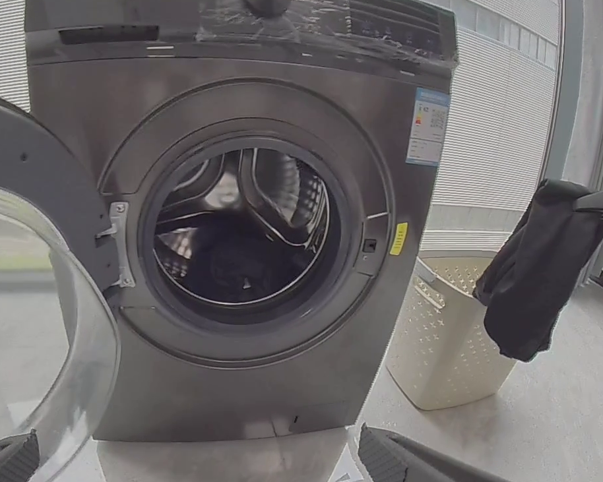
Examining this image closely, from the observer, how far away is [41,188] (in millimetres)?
260

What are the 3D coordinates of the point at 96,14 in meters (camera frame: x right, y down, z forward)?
(-0.209, -0.264, 0.299)

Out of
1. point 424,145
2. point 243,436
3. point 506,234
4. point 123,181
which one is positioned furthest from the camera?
point 506,234

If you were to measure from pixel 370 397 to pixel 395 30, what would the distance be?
2.666 feet

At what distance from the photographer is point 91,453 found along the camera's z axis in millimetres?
525

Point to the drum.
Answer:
[237, 223]

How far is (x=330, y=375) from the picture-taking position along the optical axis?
0.648m

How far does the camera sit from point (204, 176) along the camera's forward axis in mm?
683

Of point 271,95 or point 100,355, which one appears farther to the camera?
point 271,95

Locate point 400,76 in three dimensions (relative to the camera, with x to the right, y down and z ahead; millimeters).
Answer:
(145, -223, 464)

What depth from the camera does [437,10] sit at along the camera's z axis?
45.1 centimetres

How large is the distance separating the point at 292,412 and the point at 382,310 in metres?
0.275

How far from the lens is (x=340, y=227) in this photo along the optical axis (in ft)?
1.739

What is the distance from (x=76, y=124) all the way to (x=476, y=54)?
166.4cm

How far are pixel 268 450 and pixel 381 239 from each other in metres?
0.492

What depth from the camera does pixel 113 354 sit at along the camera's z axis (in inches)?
11.10

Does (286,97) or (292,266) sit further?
(292,266)

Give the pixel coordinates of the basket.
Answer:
(444, 340)

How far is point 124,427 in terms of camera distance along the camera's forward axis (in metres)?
0.547
